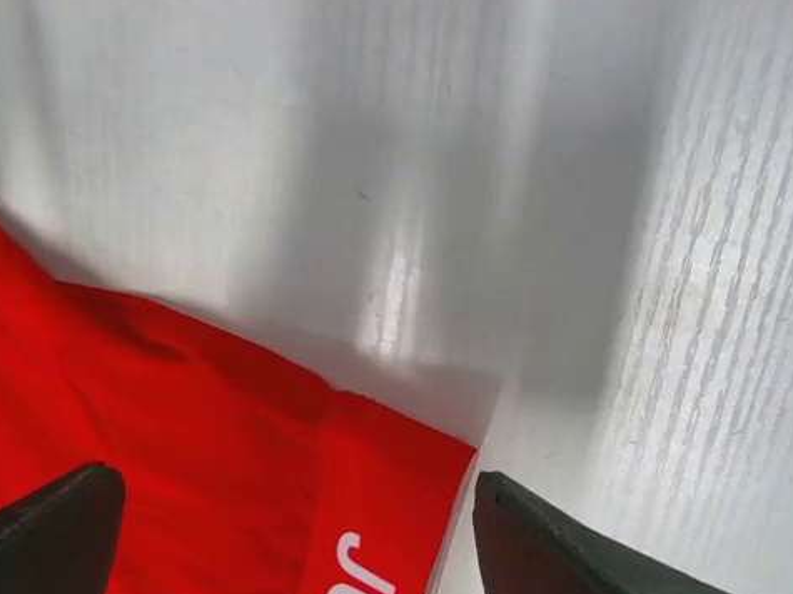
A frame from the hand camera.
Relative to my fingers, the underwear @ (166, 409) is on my left.
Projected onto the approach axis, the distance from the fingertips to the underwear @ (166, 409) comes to 0.04 metres.
